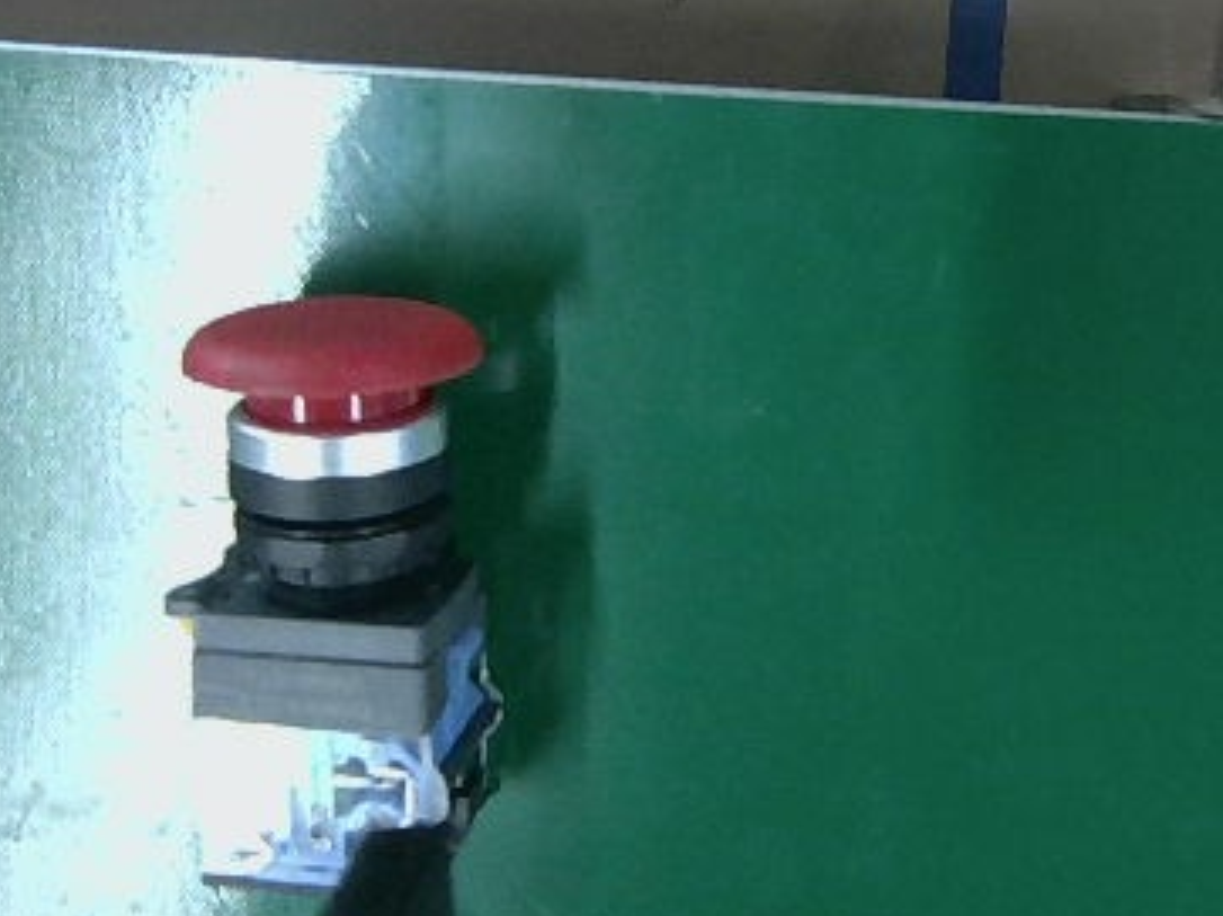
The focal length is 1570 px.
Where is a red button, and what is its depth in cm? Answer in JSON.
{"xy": [342, 363], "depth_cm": 20.1}
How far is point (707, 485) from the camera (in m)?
0.232
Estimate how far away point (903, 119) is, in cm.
22.2
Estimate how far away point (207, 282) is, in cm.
23.3
